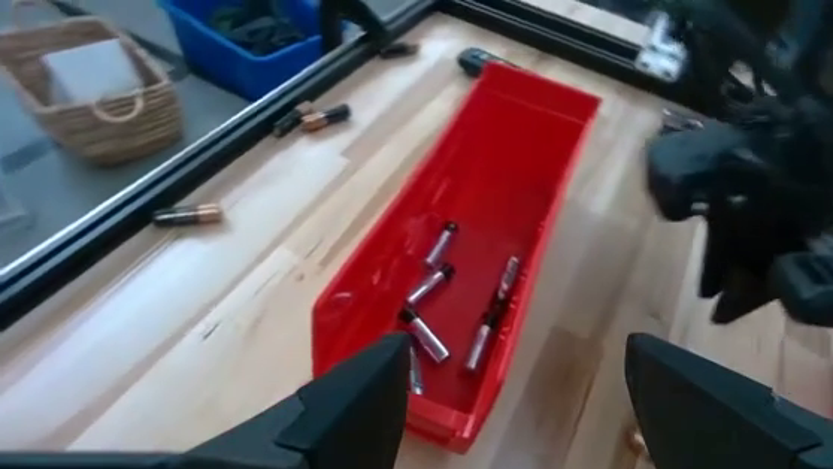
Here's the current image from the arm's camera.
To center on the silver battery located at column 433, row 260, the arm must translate left.
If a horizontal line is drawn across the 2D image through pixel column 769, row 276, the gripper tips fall below it.
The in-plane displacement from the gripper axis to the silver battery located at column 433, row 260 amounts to 4.9 cm left and 6.7 cm down.
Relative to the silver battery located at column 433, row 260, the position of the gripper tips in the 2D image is lower.
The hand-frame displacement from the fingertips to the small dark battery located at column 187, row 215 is 24.3 cm left, 3.2 cm down and 27.4 cm forward.
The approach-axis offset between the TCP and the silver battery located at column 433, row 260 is 26.8 cm.
